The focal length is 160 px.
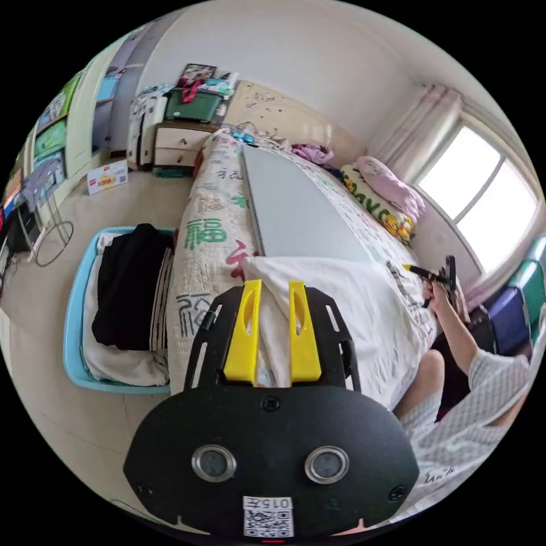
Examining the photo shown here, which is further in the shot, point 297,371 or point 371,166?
point 371,166

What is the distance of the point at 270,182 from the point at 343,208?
46.7 centimetres

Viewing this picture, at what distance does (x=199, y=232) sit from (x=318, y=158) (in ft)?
5.715

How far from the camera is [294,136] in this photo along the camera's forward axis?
1368 mm

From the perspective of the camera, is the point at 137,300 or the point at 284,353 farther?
the point at 137,300

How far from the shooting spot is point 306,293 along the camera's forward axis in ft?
0.348

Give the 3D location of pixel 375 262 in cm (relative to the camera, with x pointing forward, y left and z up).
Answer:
(55.7, -39.9, 6.1)

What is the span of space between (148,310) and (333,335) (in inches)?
17.11

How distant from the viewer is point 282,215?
1.409 ft

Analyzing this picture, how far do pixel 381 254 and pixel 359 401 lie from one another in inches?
30.32

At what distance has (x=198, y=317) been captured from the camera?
20.7 centimetres

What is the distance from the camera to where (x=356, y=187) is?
4.125ft

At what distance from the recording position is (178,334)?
0.192 meters

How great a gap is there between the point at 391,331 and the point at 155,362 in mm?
598

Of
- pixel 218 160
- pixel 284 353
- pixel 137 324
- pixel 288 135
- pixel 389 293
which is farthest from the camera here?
pixel 288 135

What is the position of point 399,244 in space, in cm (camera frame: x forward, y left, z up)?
(108.3, -105.0, 28.2)

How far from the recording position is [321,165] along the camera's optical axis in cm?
148.9

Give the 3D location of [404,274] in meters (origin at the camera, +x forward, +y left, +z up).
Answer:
(0.618, -0.621, 0.016)

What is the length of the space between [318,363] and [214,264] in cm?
24.5

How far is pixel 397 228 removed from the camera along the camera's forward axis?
1061 mm

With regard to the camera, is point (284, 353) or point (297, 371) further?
point (284, 353)

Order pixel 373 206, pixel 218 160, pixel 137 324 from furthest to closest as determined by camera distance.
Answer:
pixel 373 206, pixel 218 160, pixel 137 324

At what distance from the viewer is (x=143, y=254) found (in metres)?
0.358
